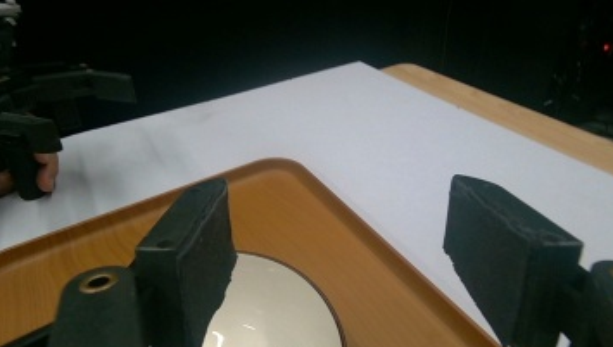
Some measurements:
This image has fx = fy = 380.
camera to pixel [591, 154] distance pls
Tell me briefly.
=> Close to 386 mm.
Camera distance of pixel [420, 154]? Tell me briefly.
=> Looks like 375 mm.
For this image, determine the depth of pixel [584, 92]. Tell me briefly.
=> Approximately 1611 mm.
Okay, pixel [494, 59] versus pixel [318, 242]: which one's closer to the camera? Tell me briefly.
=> That's pixel [318, 242].
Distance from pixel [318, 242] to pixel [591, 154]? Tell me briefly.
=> My estimate is 314 mm.
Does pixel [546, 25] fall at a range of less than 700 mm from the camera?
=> no
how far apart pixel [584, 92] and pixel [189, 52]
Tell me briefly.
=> Best guess: 1646 mm.
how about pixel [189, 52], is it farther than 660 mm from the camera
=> yes
